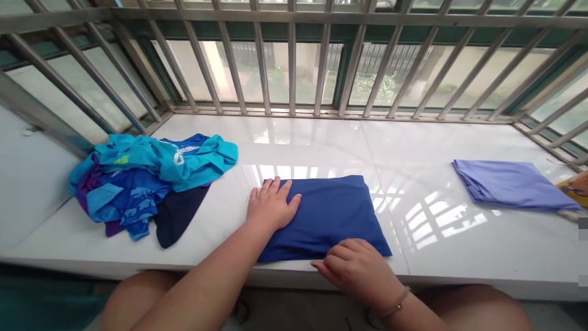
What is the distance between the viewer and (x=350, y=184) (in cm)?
56.2

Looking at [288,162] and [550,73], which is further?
[288,162]

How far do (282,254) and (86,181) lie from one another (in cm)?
51.3

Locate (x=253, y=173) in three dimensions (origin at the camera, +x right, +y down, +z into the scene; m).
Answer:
(-0.253, 0.058, 1.356)

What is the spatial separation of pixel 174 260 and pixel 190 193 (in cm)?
19.3

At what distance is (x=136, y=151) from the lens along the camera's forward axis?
54.1 cm

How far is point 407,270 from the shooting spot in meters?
0.45

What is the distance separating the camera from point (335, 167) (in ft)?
4.35

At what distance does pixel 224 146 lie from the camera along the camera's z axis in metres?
0.65

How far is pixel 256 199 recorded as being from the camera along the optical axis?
54.5cm

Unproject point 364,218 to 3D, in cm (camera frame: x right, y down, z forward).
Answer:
(16.0, 15.7, 49.0)

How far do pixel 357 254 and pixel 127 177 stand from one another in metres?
0.56

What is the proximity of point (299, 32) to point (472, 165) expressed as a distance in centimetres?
75.5

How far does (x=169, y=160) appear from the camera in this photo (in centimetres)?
52.0

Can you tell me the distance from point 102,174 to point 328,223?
0.58m

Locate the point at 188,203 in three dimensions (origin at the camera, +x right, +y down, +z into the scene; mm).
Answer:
(-265, 125, 555)

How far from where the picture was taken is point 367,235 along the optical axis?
0.46 m

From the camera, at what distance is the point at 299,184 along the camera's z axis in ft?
1.91

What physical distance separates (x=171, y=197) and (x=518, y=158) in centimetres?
116.3
